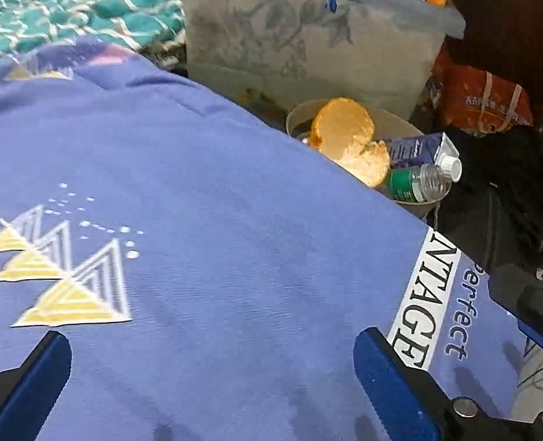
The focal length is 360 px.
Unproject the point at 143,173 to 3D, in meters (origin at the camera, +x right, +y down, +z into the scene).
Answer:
(-0.107, -0.040, 0.284)

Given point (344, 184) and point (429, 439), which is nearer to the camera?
point (429, 439)

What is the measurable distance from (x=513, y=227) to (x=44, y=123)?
34.28 inches

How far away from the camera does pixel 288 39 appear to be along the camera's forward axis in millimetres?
464

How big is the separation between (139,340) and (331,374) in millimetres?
112

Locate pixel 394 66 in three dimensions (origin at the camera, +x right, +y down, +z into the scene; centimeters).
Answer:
(17.3, -20.8, 43.3)

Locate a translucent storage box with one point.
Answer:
(311,29)

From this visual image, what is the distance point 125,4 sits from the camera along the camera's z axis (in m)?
0.651

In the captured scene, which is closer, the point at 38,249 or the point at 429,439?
the point at 429,439

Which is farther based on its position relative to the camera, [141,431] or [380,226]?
[380,226]

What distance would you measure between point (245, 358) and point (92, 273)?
4.41 inches

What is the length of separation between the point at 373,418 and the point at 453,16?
0.463 m

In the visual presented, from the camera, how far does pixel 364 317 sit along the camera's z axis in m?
0.221

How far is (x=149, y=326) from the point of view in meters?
0.190

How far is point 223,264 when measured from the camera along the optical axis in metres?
0.231

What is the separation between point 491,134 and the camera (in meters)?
0.819

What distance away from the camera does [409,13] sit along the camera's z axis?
36.5 centimetres

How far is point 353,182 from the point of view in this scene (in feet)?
1.015

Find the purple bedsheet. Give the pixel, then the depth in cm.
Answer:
(165, 209), 25.9 cm
